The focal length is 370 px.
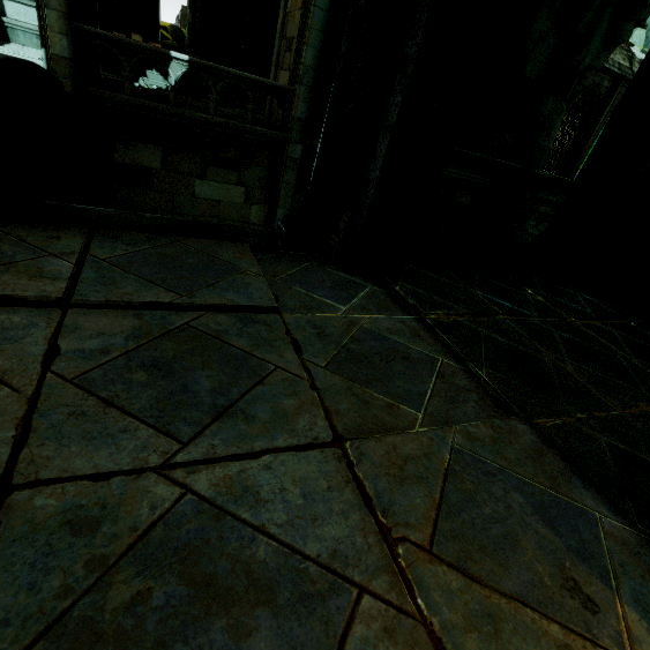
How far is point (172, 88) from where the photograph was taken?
9.61 meters

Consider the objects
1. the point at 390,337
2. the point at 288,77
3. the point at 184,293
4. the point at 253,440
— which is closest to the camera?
the point at 253,440

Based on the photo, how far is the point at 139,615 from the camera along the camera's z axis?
2.69 feet

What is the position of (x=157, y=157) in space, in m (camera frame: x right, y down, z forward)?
(-4.71, -4.71, 10.38)

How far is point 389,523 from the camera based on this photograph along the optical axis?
3.72ft

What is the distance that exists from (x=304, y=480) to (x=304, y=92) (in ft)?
38.6

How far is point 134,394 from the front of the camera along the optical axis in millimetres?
1338

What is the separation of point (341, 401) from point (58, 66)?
36.9 feet

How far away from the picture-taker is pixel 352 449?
1.35m

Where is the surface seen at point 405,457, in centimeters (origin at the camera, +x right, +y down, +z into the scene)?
(29, 48, 135)

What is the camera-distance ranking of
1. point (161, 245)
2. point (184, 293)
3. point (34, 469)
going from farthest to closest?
1. point (161, 245)
2. point (184, 293)
3. point (34, 469)

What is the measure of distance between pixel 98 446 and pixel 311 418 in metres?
0.72

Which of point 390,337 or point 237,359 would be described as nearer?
point 237,359

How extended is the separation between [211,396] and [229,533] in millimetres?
534

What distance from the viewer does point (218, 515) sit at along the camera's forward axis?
1049 mm

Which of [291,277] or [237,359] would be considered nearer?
[237,359]

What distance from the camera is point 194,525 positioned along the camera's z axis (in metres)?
1.01

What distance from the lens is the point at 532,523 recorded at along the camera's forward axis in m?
1.24

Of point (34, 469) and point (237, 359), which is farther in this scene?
point (237, 359)

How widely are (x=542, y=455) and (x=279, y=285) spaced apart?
169cm

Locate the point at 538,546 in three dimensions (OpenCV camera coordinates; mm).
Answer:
(678, 703, 1174)

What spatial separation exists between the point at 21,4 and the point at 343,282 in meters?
16.5

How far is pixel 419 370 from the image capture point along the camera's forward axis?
6.35 ft
